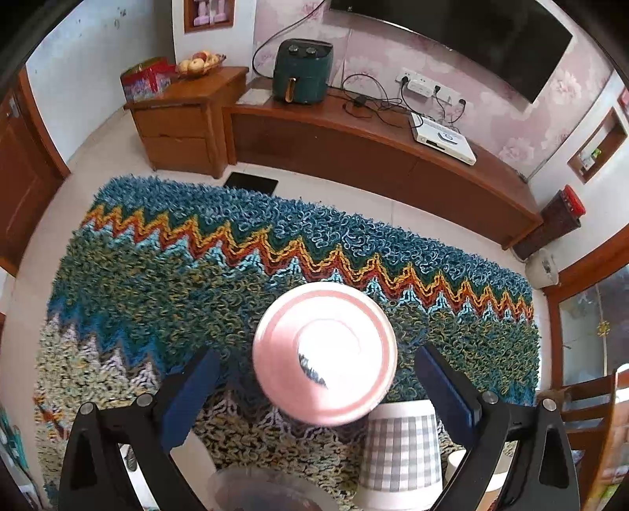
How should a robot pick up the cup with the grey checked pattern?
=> Close the jaws gently around its sides, keeping it steady and avoiding a hard squeeze.
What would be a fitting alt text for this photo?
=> A wide-angle view from a gripper over a pink round dish and a checked cup on a colourful textured cloth, with a wooden cabinet and a wall-mounted screen beyond.
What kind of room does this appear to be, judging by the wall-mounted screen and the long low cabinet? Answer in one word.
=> Lounge
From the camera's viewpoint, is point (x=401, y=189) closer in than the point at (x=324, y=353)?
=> nope
